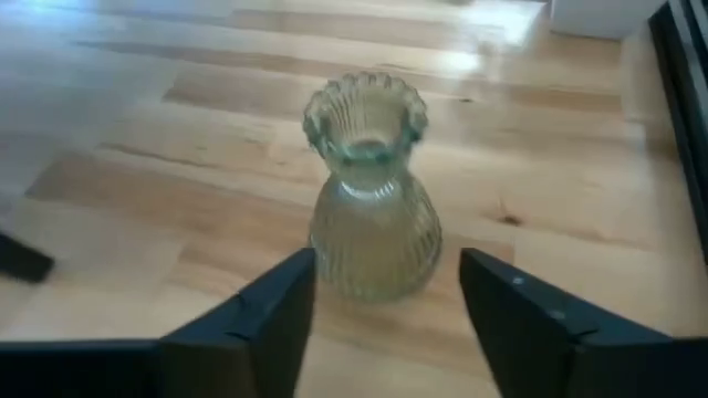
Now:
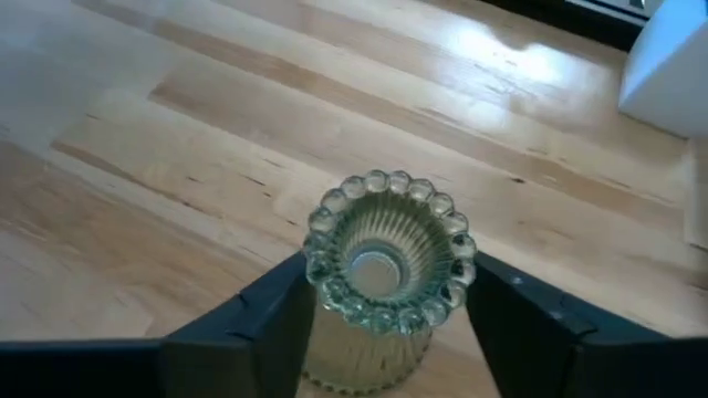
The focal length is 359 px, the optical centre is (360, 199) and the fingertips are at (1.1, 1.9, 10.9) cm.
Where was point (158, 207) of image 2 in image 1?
[178, 171]
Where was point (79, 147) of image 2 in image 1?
[116, 143]
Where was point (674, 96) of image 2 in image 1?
[589, 4]
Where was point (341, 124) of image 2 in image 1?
[314, 88]
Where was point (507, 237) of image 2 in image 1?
[462, 143]
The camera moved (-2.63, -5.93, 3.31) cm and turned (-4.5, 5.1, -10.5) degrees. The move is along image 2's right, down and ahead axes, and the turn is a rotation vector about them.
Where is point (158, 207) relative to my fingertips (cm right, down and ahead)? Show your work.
Match in image 1: (178, 171)
Lens distortion: small
Without the rotation = (178, 171) rotated by (4.5, -5.1, 10.5) degrees = (145, 102)
Parallax in y = 102 - 207 = -105 px
Pixels from centre = 102 - 199 = -97 px
Depth = (focal length * move down - pixels from centre * move ahead) / parallax = (359 * (-5.93) - (-97) * 3.31) / (-105) = (-2128.87 - (-321.07)) / (-105) = -1807.8 / (-105) = 17.2 cm
Right of the camera = (x - centre x) * depth / focal length = (158 - 360) * 17.2 / 359 = -9.7 cm
Down from the camera = (y - centre y) * depth / focal length = (207 - 199) * 17.2 / 359 = 0.4 cm
From the fingertips = (right, down, depth) - fingertips = (-9.7, 0.4, 17.2) - (1.1, 1.9, 10.9) = (-10.8, -1.5, 6.3) cm
Between the fingers? no
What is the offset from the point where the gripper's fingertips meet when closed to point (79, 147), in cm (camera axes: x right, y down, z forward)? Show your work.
Match in image 1: (116, 143)
Lens distortion: small
Without the rotation = (116, 143) rotated by (4.5, -5.1, 10.5) degrees = (79, 58)
Parallax in y = 58 - 147 = -89 px
Pixels from centre = 58 - 199 = -141 px
Depth = (focal length * move down - pixels from centre * move ahead) / parallax = (359 * (-5.93) - (-141) * 3.31) / (-89) = (-2128.87 - (-466.71)) / (-89) = -1662.16 / (-89) = 18.7 cm
Right of the camera ≈ -14.9 cm
Down from the camera ≈ -2.8 cm
From the fingertips = (right, down, depth) - fingertips = (-14.9, -2.8, 18.7) - (1.1, 1.9, 10.9) = (-16.0, -4.7, 7.8) cm
Between the fingers? no
